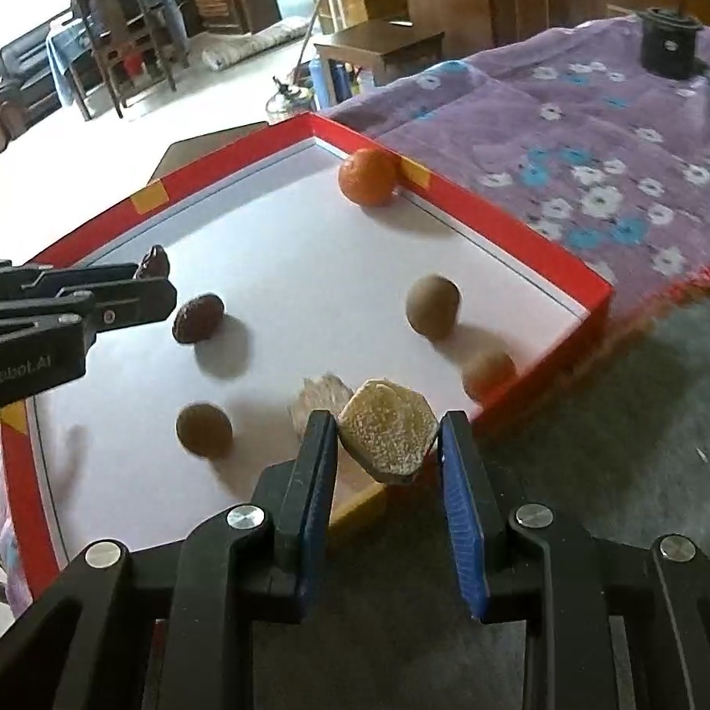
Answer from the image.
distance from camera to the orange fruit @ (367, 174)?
Seen from the camera, the orange fruit @ (367, 174) lies at a depth of 26.6 cm.

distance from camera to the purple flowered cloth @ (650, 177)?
Seen from the camera, the purple flowered cloth @ (650, 177) lies at a depth of 27.1 cm.

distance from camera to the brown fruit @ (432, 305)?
Seen from the camera, the brown fruit @ (432, 305) lies at a depth of 19.7 cm.

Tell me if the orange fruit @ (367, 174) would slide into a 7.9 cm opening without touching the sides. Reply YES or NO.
YES.

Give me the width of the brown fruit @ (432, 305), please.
The width across the brown fruit @ (432, 305) works out to 2.2 cm.

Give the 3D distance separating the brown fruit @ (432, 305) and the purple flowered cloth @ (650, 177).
Measured in 3D, the distance from the brown fruit @ (432, 305) to the purple flowered cloth @ (650, 177) is 19.4 cm.

